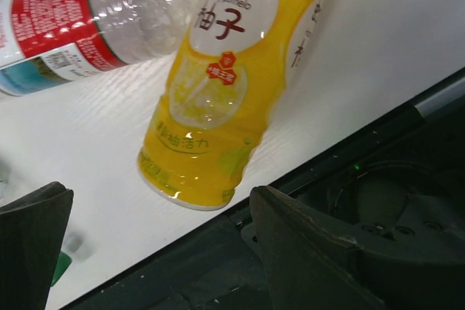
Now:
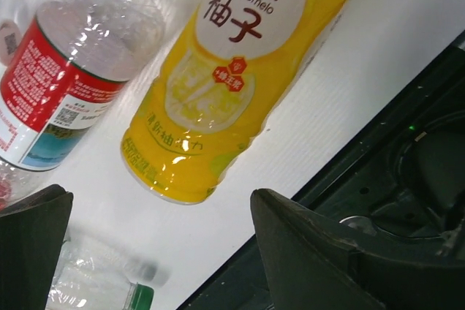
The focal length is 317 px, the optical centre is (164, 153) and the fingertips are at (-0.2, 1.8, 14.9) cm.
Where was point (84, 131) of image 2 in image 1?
[63, 82]
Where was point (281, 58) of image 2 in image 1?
[267, 47]
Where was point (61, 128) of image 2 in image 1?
[47, 67]
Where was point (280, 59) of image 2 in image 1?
[266, 48]
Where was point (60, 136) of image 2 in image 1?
[41, 72]
